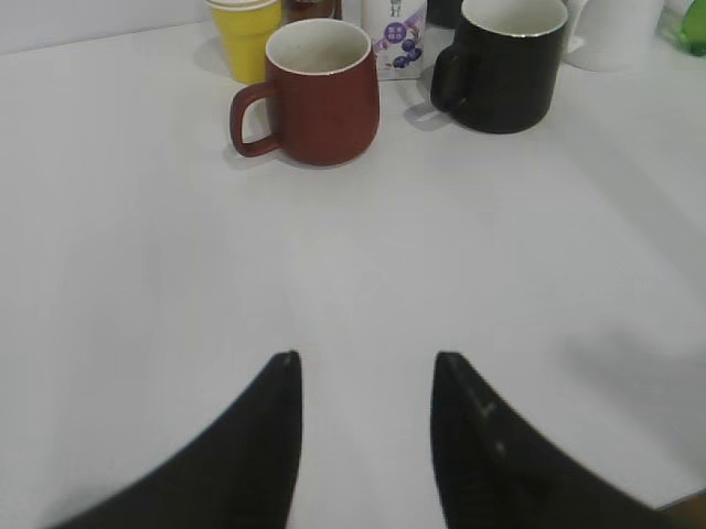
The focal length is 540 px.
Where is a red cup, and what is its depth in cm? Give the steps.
Position in the image: (319, 95)
Edge pixels: (237, 92), (378, 92)
Span in the image = 378 - 237 = 141 px
Physical span ≈ 10.4 cm
Distance = focal length · physical span / span in the image = 540 · 10.4 / 141 = 39.8 cm
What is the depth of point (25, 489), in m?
0.272
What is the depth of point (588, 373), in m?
0.306
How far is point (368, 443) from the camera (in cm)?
28.3
